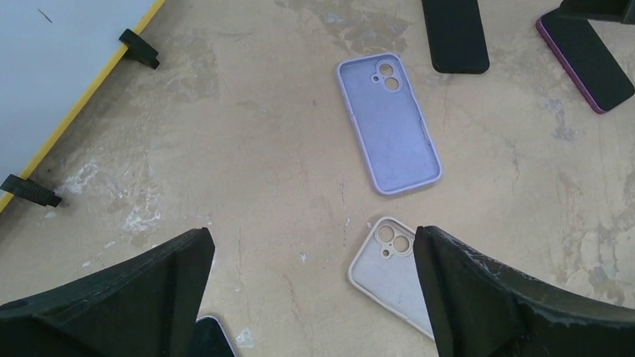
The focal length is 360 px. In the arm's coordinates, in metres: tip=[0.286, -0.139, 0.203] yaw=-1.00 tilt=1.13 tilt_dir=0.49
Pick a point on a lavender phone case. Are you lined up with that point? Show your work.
Lavender phone case: pixel (400, 155)
Where the gripper would land if it went straight down: (288, 261)
Gap right in the image: about 0.112 m
Gap up in the image: about 0.108 m
Image right, in the arm's axes = (cos(yaw), sin(yaw)) = (cos(-1.00), sin(-1.00)) = (0.540, -0.841)
Image up, in the arm's axes = (-sin(yaw), cos(yaw)) = (0.841, 0.540)
Move = gap right * image right + gap up * image up = 0.112 * (0.540, -0.841) + 0.108 * (0.841, 0.540) = (0.151, -0.036) m
Target = tip + move = (0.286, -0.139) + (0.151, -0.036) = (0.437, -0.175) m
Length of the move = sqrt(0.151^2 + (-0.036)^2) = 0.155 m
Lined up (within 0.02 m)? 0.155 >= 0.02, so no
